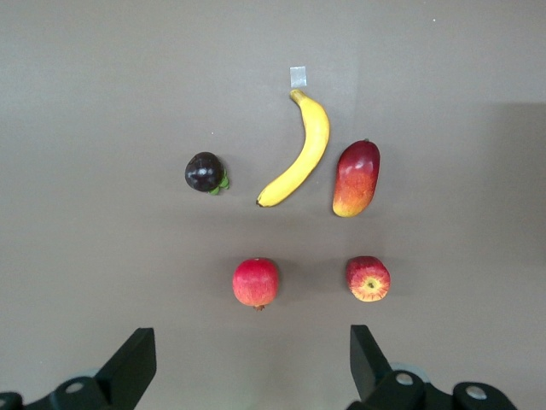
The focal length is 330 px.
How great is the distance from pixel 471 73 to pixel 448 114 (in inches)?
2.61

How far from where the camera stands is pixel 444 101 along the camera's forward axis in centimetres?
50.8

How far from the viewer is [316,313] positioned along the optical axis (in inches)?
23.35

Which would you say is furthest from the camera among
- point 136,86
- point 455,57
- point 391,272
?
point 391,272

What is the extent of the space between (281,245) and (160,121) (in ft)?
0.95

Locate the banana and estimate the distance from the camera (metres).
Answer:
[303,155], 0.508 metres

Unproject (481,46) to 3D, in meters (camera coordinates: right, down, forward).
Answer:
(0.308, -0.242, 0.490)

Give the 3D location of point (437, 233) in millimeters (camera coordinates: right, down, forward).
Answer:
(270, 42, 550)

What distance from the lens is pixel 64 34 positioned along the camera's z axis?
52.2 centimetres

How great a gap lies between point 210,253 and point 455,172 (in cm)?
43.0

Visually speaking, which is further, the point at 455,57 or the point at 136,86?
the point at 136,86

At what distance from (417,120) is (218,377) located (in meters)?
0.58

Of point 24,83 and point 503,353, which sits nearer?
point 24,83

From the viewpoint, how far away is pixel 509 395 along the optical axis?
60.1cm

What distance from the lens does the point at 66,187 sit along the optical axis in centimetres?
57.4

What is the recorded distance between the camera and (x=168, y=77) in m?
0.53

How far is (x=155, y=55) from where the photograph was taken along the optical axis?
20.47 inches

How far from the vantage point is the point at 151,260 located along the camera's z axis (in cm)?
59.2
